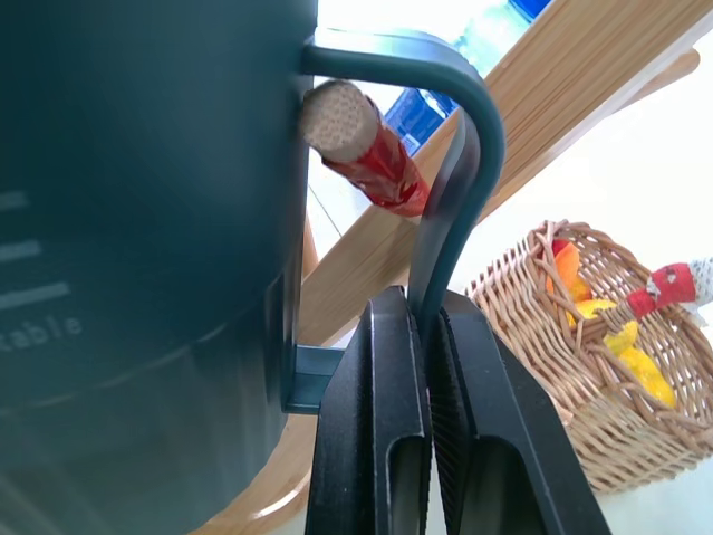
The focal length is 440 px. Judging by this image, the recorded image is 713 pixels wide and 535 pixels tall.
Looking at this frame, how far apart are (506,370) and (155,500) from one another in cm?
7.2

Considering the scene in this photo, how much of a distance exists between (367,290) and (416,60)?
8.6 centimetres

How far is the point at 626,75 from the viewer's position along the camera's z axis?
0.321 ft

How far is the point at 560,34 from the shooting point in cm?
9.4

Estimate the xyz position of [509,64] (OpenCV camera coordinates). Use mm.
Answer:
(35, -46, 100)

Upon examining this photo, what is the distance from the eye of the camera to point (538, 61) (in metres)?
0.099

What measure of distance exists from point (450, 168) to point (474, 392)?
3.7cm

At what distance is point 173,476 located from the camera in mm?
84

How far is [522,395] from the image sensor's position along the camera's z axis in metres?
0.065

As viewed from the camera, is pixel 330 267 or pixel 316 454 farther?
pixel 330 267

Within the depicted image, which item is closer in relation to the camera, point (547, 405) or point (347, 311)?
point (547, 405)

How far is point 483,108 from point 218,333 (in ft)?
0.173

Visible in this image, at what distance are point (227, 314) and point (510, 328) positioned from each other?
214 mm

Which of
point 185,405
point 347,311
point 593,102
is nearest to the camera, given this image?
point 185,405

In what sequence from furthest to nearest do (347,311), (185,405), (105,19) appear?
(347,311), (185,405), (105,19)

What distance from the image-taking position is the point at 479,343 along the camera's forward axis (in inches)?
2.83

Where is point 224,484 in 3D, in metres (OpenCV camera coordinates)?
(-0.030, 0.049, 0.099)

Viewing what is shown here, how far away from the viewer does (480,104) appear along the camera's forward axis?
6.1 cm

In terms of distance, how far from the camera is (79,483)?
73mm

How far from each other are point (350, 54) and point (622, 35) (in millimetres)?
69

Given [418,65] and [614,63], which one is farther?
[614,63]

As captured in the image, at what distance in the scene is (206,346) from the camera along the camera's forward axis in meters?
0.071

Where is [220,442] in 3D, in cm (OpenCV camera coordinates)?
(-2.7, 3.5, 8.7)
